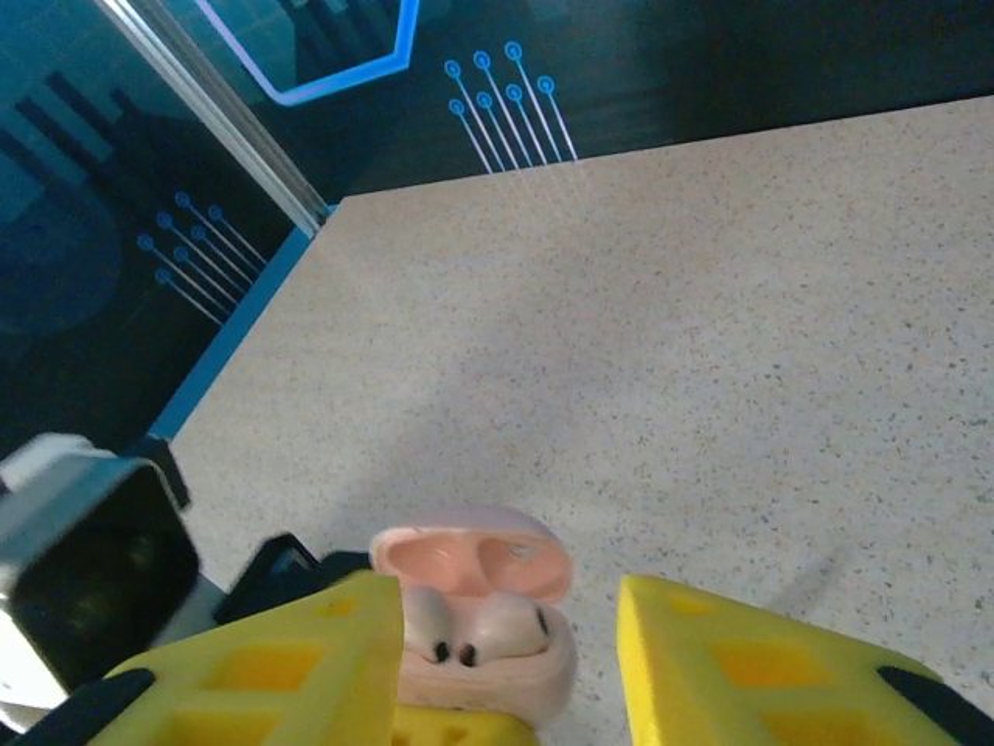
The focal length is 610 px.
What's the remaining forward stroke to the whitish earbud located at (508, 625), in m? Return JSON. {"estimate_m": 0.023}
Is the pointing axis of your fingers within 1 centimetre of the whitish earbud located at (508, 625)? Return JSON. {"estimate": false}
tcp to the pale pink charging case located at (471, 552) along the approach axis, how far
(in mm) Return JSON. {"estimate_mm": 40}
